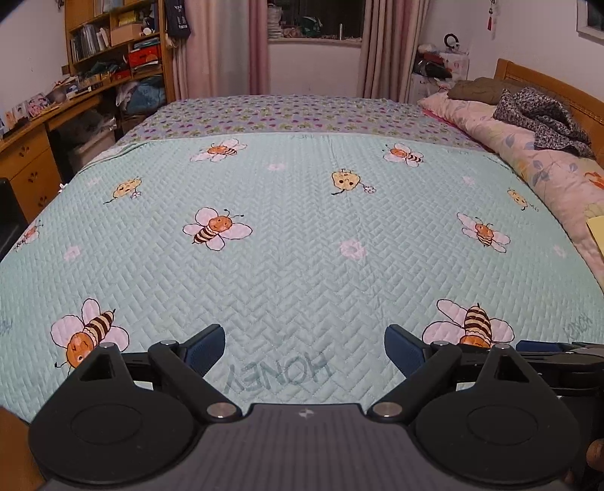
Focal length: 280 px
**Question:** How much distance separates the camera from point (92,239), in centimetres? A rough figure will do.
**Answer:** 49

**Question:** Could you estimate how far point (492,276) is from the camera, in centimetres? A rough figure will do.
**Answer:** 45

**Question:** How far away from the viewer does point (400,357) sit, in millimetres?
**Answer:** 128

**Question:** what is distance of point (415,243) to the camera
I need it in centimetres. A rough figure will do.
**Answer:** 52

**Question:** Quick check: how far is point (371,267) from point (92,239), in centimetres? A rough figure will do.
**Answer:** 58

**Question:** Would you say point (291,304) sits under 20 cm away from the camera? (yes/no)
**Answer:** No.

